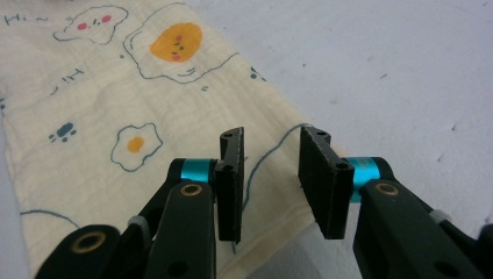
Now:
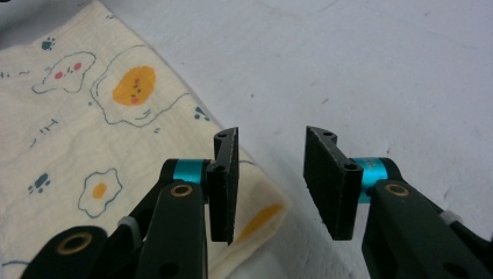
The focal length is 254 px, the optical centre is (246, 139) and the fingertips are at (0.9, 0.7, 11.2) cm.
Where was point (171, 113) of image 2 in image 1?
[222, 71]
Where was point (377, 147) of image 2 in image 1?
[441, 124]
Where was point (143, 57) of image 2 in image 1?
[186, 14]
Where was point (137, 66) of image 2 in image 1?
[180, 23]
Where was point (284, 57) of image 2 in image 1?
[336, 31]
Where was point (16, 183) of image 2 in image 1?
[35, 130]
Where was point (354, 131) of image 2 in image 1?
[416, 107]
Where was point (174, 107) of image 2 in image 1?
[226, 65]
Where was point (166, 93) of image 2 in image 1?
[216, 51]
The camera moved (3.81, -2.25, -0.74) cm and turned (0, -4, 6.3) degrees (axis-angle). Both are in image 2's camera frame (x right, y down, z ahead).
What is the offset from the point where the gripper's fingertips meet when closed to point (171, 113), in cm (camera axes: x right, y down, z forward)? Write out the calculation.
Match in image 1: (222, 71)
Lens distortion: small
Without the rotation = (222, 71) rotated by (0, 4, -6.3) degrees = (232, 73)
Disparity in x = 232 − 171 = 61 px
Pixels from centre = 232 − 246 = -14 px
Depth = (focal length × move right − pixels from centre × move ahead) / disparity = (254 × 3.81 − (-14) × (-0.74)) / 61 = (967.74 − 10.36) / 61 = 957.38 / 61 = 15.7 cm
Right of the camera = (x − centre x) × depth / focal length = (171 − 246) × 15.7 / 254 = -4.6 cm
Down from the camera = (y − centre y) × depth / focal length = (113 − 139) × 15.7 / 254 = -1.6 cm
From the fingertips = (right, down, depth) − fingertips = (-4.6, -1.6, 15.7) − (0.9, 0.7, 11.2) = (-5.5, -2.3, 4.5) cm
Would the fingertips close on that exact spot? no
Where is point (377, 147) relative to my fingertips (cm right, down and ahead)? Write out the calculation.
Match in image 1: (441, 124)
Lens distortion: small
Without the rotation = (441, 124) rotated by (0, 4, -6.3) degrees = (468, 100)
Disparity in x = 468 − 377 = 91 px
Pixels from centre = 468 − 246 = 222 px
Depth = (focal length × move right − pixels from centre × move ahead) / disparity = (254 × 3.81 − 222 × (-0.74)) / 91 = (967.74 − (-164.28)) / 91 = 1132.02 / 91 = 12.4 cm
Right of the camera = (x − centre x) × depth / focal length = (377 − 246) × 12.4 / 254 = 6.4 cm
Down from the camera = (y − centre y) × depth / focal length = (147 − 139) × 12.4 / 254 = 0.4 cm
From the fingertips = (right, down, depth) − fingertips = (6.4, 0.4, 12.4) − (0.9, 0.7, 11.2) = (5.5, -0.3, 1.2) cm
Would the fingertips close on that exact spot? no
